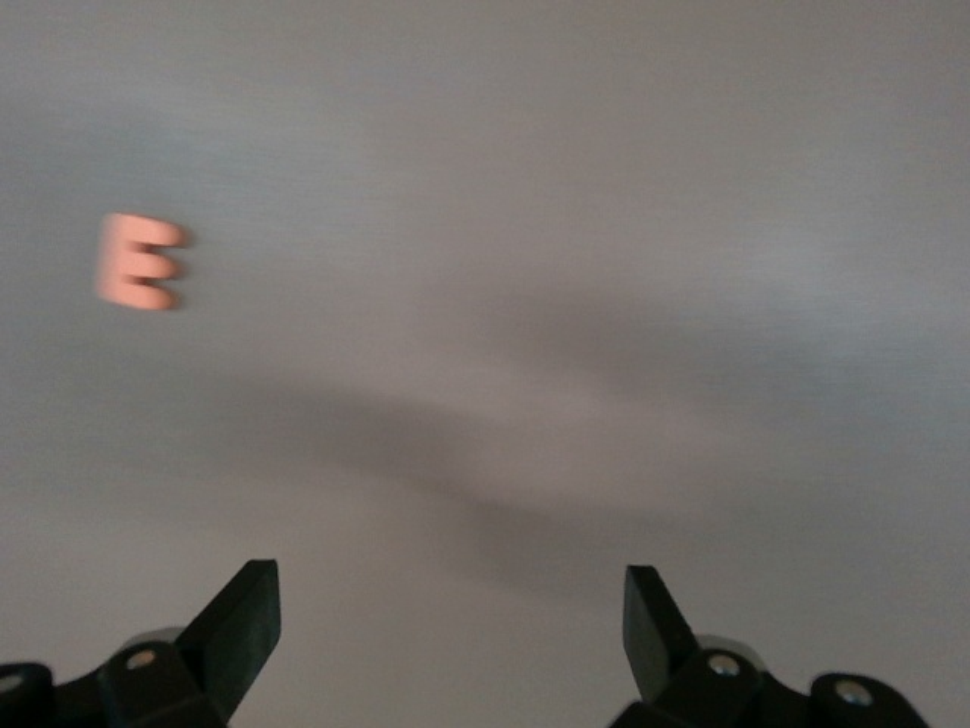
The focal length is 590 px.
Operator: how much do we shift the wrist sideways to center the fingers on the orange letter at (x=129, y=261)
(a) right: 0.119 m
(b) left: 0.119 m
Robot: b
Operator: If I'm looking through this camera, how far away is the orange letter at (x=129, y=261)?
(a) 0.209 m
(b) 0.326 m
(c) 0.508 m
(d) 0.792 m
Robot: a
